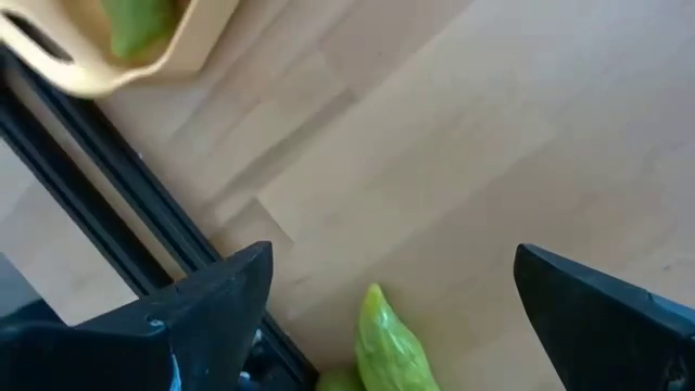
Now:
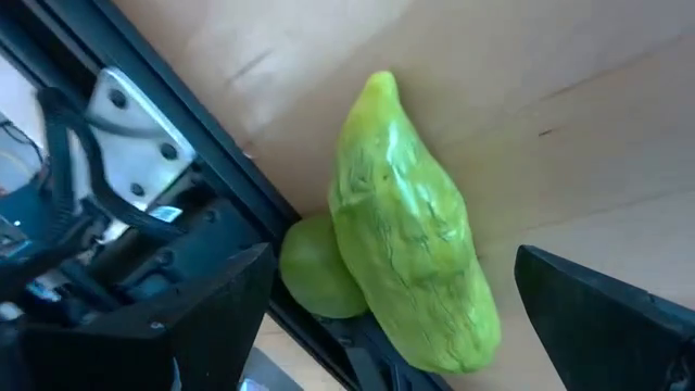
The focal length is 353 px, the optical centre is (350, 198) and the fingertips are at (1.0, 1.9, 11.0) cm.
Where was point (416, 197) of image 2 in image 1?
[400, 344]
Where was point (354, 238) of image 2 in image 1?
[372, 371]
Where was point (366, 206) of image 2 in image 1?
[378, 351]
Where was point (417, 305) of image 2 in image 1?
out of view
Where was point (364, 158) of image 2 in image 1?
[374, 325]
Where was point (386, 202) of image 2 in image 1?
[387, 347]
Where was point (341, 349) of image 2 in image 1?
out of view
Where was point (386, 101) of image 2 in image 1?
[379, 298]
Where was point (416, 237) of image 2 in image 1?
[404, 363]
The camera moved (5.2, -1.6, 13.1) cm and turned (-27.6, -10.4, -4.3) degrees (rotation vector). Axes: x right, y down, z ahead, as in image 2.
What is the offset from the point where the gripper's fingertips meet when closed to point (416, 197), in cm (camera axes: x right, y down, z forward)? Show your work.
In image 1: (400, 344)
Lens distortion: small
With the camera's turn undone = (400, 344) rotated by (27.6, 10.4, 4.3) degrees = (458, 174)
Shift in x = 458 - 416 = 42 px
Pixels from centre = 458 - 350 = 108 px
Depth = (focal length * move right - pixels from centre * move ahead) / shift = (353 * 5.2 - 108 * 13.1) / 42 = (1835.6 - 1414.8) / 42 = 420.8 / 42 = 10.0 cm
Right of the camera = (x - centre x) * depth / focal length = (416 - 350) * 10.0 / 353 = 1.9 cm
Down from the camera = (y - centre y) * depth / focal length = (197 - 198) * 10.0 / 353 = 0.0 cm
From the fingertips = (right, down, depth) - fingertips = (1.9, 0.0, 10.0) - (1.0, 1.9, 11.0) = (0.9, -1.9, -1.0) cm
Between the fingers? no
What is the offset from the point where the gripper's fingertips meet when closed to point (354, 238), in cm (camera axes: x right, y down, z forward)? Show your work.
In image 1: (372, 371)
Lens distortion: small
With the camera's turn undone = (372, 371) rotated by (27.6, 10.4, 4.3) degrees = (427, 194)
Shift in x = 427 - 354 = 73 px
Pixels from centre = 427 - 350 = 77 px
Depth = (focal length * move right - pixels from centre * move ahead) / shift = (353 * 5.2 - 77 * 13.1) / 73 = (1835.6 - 1008.7) / 73 = 826.9 / 73 = 11.3 cm
Right of the camera = (x - centre x) * depth / focal length = (354 - 350) * 11.3 / 353 = 0.1 cm
Down from the camera = (y - centre y) * depth / focal length = (238 - 198) * 11.3 / 353 = 1.3 cm
From the fingertips = (right, down, depth) - fingertips = (0.1, 1.3, 11.3) - (1.0, 1.9, 11.0) = (-0.9, -0.6, 0.3) cm
Between the fingers? maybe
